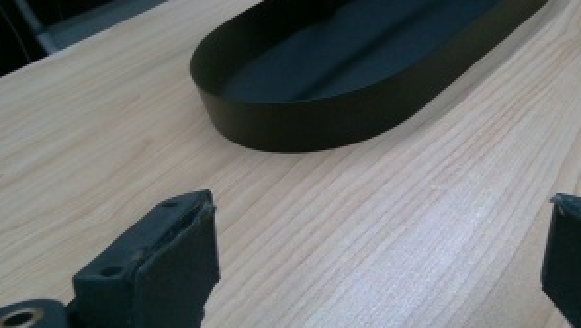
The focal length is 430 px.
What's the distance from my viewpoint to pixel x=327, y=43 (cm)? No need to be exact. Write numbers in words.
Thirty-one centimetres.

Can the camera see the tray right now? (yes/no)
Yes.

